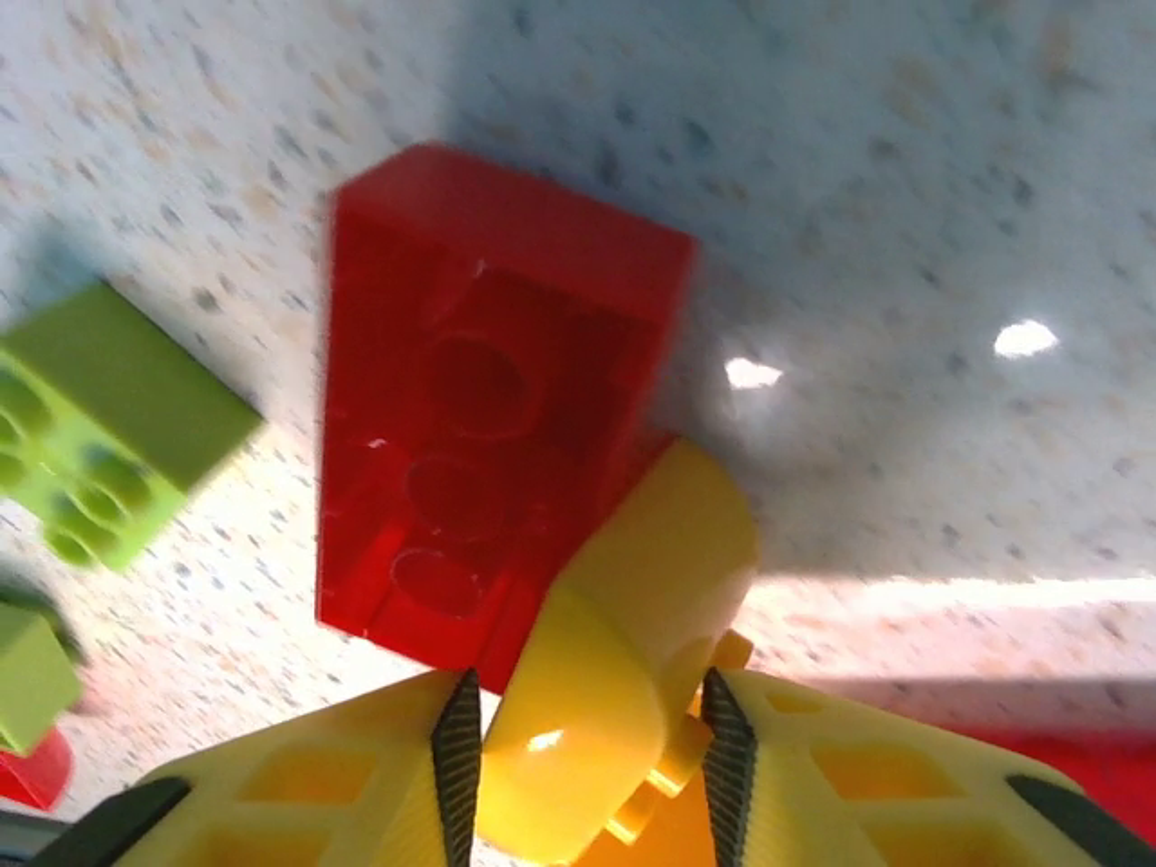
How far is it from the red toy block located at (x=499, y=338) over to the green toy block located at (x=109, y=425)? 63 millimeters.
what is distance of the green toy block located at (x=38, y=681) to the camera 168 millimeters.
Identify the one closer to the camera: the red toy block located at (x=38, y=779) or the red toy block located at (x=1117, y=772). The red toy block located at (x=1117, y=772).
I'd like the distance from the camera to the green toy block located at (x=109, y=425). 94 millimeters.
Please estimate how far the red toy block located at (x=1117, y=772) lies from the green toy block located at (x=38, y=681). 218 millimeters.
